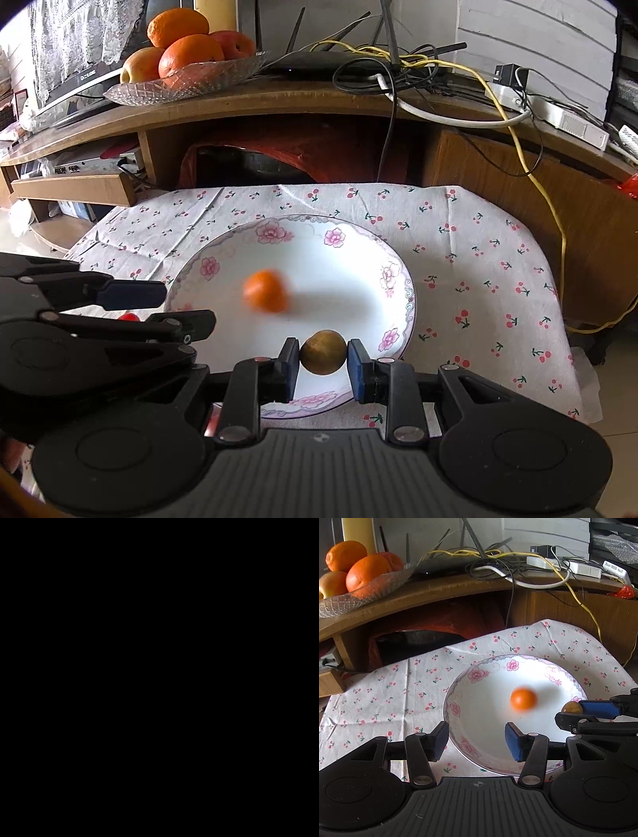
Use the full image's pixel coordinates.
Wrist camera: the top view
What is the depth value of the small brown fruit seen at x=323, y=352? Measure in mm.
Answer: about 135 mm
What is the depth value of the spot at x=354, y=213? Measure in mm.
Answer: about 320 mm
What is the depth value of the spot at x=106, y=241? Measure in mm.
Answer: about 315 mm
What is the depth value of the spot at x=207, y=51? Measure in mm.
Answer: about 254 mm
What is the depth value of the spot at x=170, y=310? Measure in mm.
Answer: about 198 mm
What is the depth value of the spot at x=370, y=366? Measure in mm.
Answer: about 105 mm
